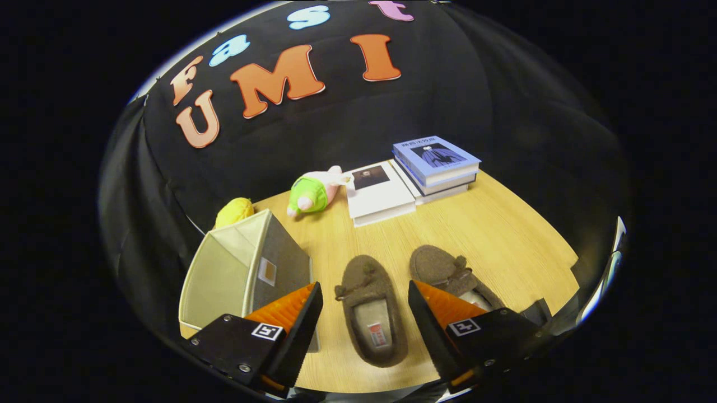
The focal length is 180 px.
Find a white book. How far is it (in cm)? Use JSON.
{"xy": [379, 196], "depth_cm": 45.5}
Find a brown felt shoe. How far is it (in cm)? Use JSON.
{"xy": [364, 291], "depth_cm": 21.8}
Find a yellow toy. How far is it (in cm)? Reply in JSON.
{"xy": [237, 210], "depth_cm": 54.5}
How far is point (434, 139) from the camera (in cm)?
53.8
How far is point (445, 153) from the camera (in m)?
0.43
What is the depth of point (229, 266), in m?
0.33
